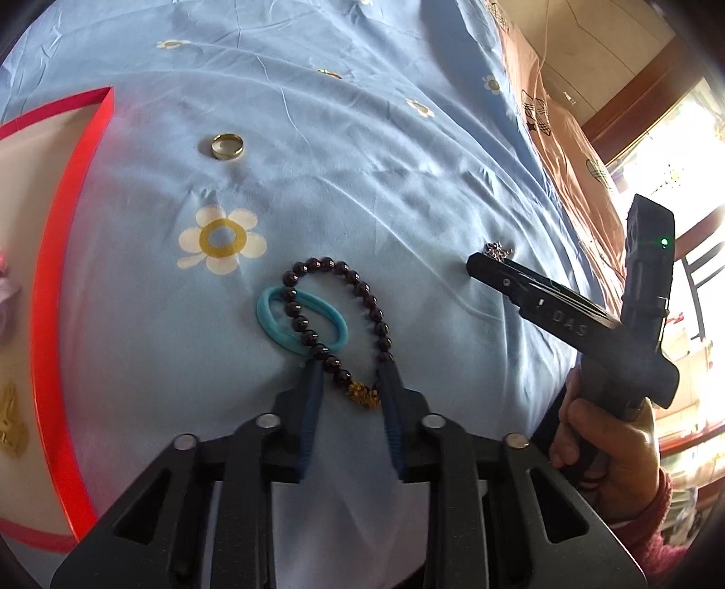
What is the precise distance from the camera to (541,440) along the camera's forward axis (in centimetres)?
16.8

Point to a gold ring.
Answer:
(226, 146)

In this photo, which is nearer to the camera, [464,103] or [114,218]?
[114,218]

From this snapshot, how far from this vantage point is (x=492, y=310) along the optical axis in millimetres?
181

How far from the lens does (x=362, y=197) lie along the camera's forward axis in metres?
0.180

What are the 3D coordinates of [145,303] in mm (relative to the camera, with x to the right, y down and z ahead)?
(-91, 3, 100)

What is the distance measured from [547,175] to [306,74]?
57.7 centimetres

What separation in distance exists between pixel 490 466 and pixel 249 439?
6.9cm

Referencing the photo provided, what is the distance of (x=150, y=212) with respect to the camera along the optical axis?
0.118 m

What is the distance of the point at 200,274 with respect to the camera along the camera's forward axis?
118mm

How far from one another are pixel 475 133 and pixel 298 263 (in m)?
0.462

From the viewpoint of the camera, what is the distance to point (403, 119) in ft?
0.778

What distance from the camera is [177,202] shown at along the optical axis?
0.128 m

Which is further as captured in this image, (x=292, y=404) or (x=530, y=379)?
(x=530, y=379)

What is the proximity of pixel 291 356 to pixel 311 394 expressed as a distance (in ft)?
0.082

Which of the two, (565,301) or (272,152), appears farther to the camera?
(272,152)

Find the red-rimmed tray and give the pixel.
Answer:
(59, 253)

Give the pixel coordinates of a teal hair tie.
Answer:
(267,318)

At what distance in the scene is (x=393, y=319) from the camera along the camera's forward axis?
14.5cm

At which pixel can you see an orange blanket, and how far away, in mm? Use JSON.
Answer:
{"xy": [552, 113], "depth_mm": 714}

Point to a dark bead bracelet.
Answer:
(362, 289)

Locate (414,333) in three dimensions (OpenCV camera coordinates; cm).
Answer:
(3.5, 1.9, 14.5)
